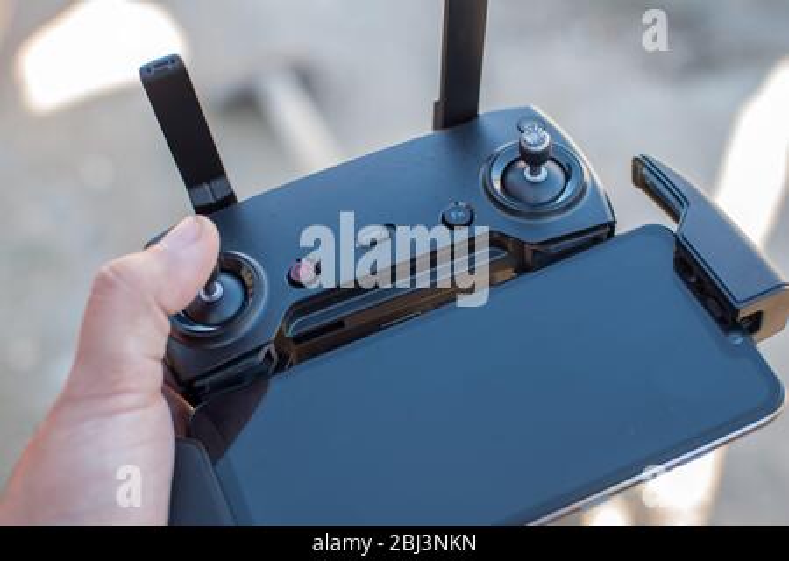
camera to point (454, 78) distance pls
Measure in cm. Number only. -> 41.7
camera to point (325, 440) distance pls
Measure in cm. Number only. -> 38.2
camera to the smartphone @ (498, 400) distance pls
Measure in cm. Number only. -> 38.5
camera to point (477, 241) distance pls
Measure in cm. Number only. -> 40.5
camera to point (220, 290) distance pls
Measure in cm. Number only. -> 40.1
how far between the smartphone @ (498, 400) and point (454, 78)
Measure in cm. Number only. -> 9.3
